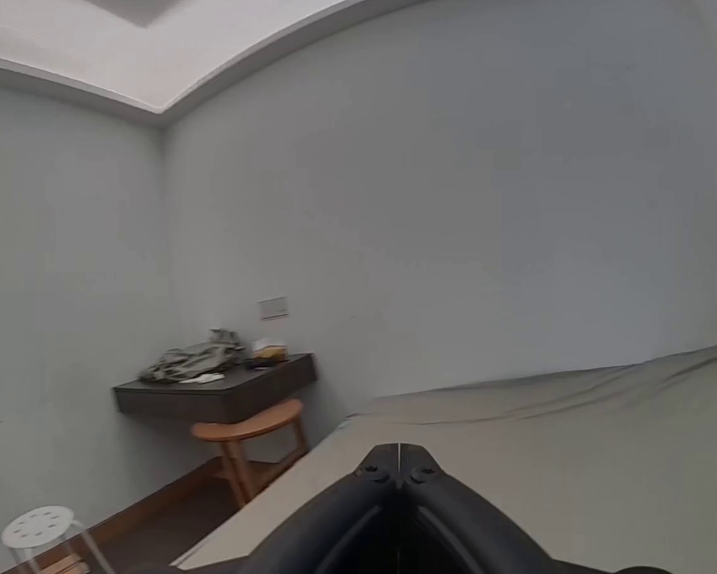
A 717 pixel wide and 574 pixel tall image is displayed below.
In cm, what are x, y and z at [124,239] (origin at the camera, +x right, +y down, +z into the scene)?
(-139.2, -27.9, 185.6)

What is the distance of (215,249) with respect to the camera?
1.982 m

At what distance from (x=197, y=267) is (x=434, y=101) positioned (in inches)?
62.70

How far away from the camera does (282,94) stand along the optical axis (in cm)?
175.4

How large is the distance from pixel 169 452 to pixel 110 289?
98.7cm

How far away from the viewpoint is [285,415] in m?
1.245

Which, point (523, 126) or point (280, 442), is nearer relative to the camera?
point (523, 126)

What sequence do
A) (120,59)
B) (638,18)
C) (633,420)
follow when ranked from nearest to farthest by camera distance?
1. (633,420)
2. (638,18)
3. (120,59)

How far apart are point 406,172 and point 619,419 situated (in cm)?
124.8

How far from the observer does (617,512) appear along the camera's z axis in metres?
0.458

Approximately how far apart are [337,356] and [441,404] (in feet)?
1.900

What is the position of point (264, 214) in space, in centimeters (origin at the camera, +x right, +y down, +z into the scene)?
(-49.3, -37.5, 182.3)

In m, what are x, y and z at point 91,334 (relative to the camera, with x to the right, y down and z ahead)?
(-1.416, 0.236, 1.573)

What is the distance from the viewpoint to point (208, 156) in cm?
198.4

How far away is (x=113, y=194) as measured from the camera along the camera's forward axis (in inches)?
71.10

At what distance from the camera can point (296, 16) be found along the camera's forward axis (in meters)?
1.626

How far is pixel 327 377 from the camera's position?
173.1 cm

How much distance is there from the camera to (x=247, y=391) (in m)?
1.306

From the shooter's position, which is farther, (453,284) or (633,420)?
(453,284)

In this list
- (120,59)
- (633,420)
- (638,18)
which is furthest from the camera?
(120,59)

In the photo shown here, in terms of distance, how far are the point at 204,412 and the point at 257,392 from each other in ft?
0.752

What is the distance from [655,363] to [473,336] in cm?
77.2

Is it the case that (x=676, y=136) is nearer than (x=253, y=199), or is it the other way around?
(x=676, y=136)
